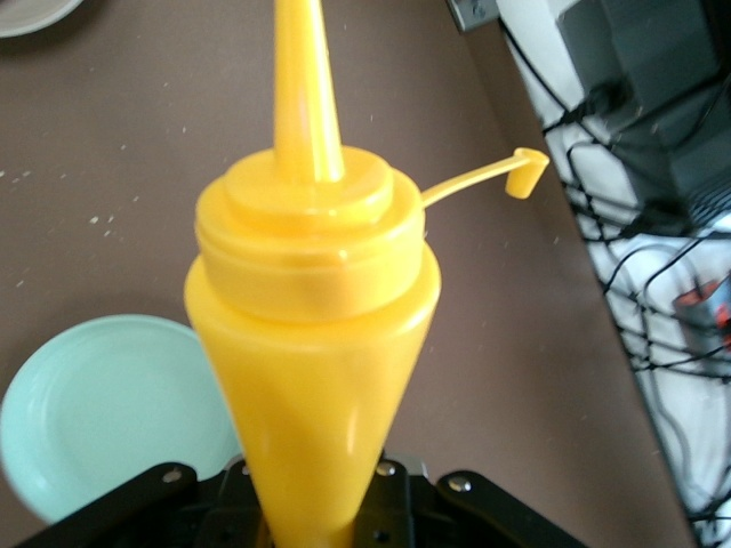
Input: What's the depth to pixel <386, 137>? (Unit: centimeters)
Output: Approximately 40.8 cm
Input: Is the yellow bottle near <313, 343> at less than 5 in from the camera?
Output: Yes
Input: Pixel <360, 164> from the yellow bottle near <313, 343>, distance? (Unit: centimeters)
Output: Approximately 2.9 cm
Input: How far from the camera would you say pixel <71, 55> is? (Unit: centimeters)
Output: Approximately 35.4 cm
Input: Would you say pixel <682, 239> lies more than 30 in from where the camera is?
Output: No
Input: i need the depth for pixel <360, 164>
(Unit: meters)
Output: Approximately 0.072 m
